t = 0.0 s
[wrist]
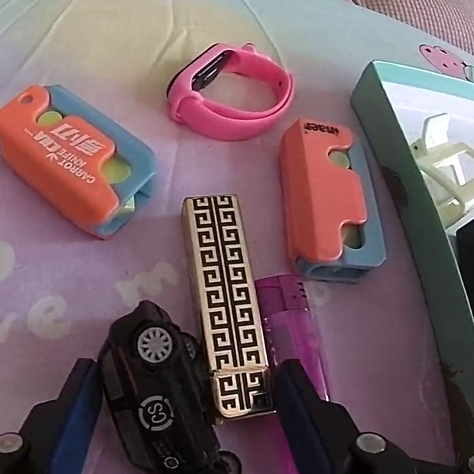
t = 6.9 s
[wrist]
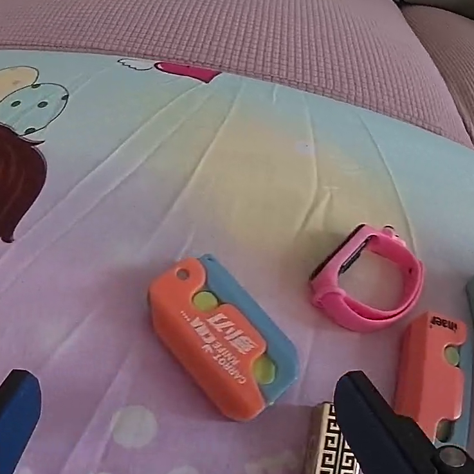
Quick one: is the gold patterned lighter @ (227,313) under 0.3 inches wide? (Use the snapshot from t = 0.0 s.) no
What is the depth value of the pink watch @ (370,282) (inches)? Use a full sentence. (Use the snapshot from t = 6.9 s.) In camera coordinates, the pink watch @ (370,282) has a depth of 7.5 inches.
